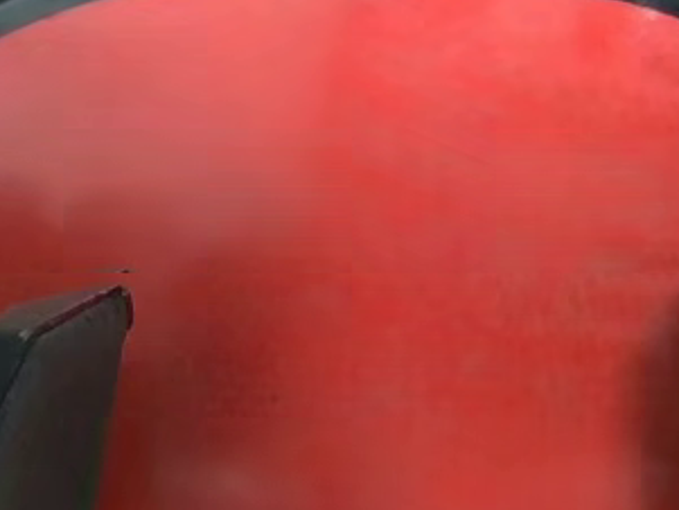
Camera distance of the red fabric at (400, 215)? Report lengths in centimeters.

~11.9 cm.

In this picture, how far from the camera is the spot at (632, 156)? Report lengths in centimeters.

~12.2 cm.

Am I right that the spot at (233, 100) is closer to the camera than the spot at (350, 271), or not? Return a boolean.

False

